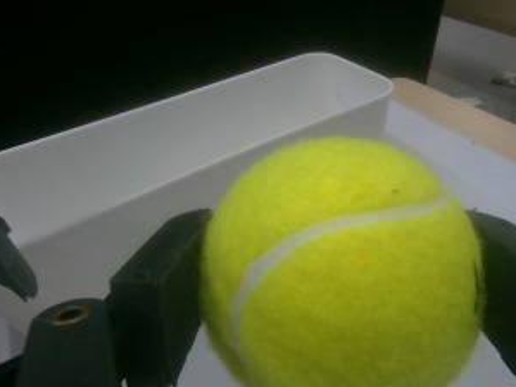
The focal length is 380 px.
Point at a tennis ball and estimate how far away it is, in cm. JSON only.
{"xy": [340, 306], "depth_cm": 6.9}
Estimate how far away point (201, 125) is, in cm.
28.8
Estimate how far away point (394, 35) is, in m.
1.299
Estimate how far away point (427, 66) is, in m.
1.346
